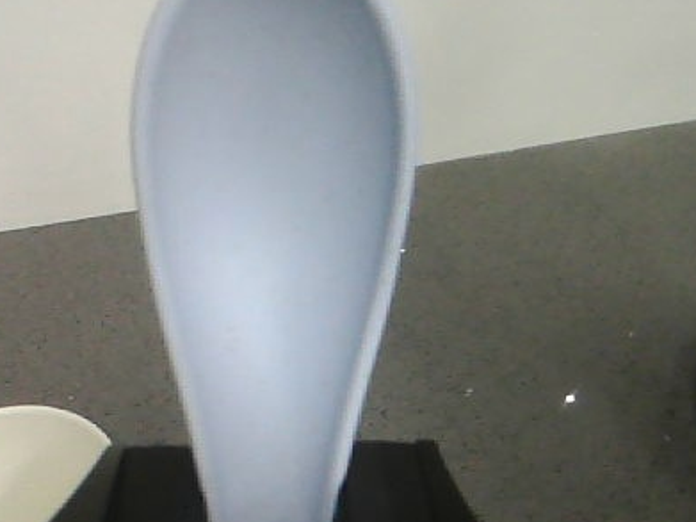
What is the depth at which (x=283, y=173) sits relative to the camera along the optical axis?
4.64 inches

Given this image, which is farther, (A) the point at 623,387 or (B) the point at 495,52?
(B) the point at 495,52

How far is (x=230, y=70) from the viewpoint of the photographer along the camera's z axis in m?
0.114

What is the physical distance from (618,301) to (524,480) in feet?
0.596

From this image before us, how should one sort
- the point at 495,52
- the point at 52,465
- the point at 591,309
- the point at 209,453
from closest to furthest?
1. the point at 209,453
2. the point at 52,465
3. the point at 591,309
4. the point at 495,52

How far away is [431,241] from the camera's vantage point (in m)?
0.671

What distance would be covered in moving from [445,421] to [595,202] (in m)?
0.280

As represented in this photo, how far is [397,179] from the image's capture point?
11.5cm

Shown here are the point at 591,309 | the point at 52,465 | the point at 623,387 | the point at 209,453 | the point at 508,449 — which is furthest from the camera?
the point at 591,309

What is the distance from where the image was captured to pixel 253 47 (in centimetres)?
11.3

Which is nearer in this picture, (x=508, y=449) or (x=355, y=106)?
(x=355, y=106)

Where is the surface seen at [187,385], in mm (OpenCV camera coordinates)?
(-21, 16, 113)

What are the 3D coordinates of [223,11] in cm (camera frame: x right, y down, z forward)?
(-1.5, -3.1, 10.8)

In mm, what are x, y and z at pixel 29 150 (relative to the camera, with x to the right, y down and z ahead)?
(-238, -83, 641)

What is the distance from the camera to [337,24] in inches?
4.34

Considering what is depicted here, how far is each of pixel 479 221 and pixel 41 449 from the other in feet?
1.416

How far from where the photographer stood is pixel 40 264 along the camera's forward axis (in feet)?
2.088

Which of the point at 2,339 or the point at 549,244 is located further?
the point at 549,244

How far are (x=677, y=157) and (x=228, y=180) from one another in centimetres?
72.5

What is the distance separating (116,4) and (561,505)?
1.419 ft

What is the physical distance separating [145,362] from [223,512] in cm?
46.5

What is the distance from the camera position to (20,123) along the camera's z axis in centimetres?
62.7

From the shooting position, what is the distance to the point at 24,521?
1.140 ft
